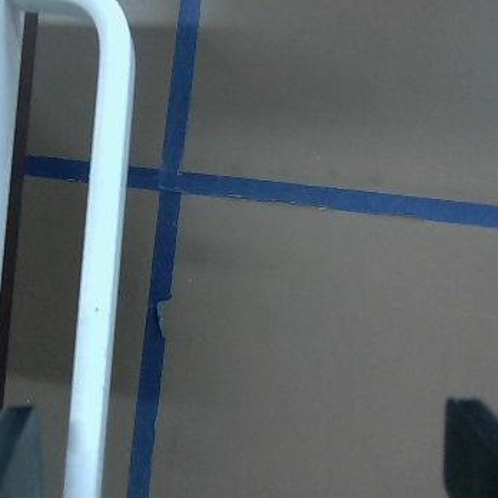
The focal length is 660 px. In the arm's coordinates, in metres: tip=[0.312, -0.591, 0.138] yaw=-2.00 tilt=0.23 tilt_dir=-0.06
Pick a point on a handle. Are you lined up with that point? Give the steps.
Handle: pixel (102, 258)
Going straight down, the gripper lands at: (243, 340)
Gap right in the image ≈ -0.029 m
Gap up in the image ≈ 0.039 m
Image right, in the arm's axes = (cos(yaw), sin(yaw)) = (cos(-2.00), sin(-2.00)) = (-0.416, -0.909)
Image up, in the arm's axes = (-sin(yaw), cos(yaw)) = (0.909, -0.416)
Move = gap right × image right + gap up × image up = -0.029 × (-0.416, -0.909) + 0.039 × (0.909, -0.416) = (0.048, 0.010) m
New position = tip + move = (0.312, -0.591) + (0.048, 0.010) = (0.360, -0.581) m
Distance to move = √(0.048² + 0.010²) = 0.049 m
Lined up (within 0.02 m)? 0.049 ≥ 0.02, so no
